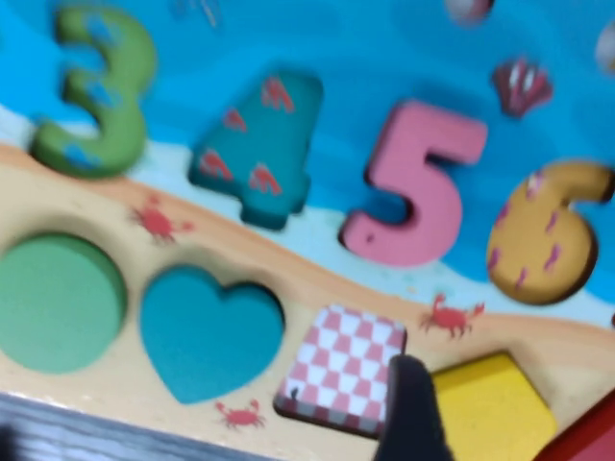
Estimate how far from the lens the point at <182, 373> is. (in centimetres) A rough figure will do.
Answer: Around 12 centimetres.
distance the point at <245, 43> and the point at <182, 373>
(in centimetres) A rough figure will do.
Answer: 7 centimetres or so.
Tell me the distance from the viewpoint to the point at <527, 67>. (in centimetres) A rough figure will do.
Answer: I'd say 12 centimetres.
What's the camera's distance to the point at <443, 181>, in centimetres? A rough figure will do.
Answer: Somewhere near 12 centimetres.
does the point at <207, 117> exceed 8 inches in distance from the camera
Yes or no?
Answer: no
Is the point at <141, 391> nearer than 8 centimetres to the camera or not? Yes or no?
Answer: no
